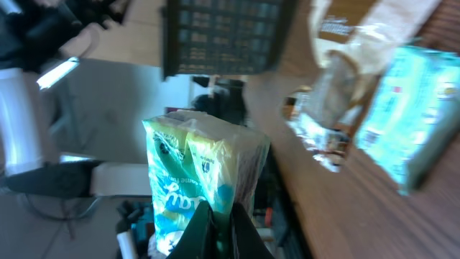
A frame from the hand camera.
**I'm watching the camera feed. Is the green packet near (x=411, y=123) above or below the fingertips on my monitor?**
Above.

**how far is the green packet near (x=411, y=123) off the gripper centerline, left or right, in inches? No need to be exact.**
6 in right.

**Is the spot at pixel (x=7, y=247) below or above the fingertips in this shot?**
Below.

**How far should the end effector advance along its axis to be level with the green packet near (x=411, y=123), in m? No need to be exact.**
0.10 m.

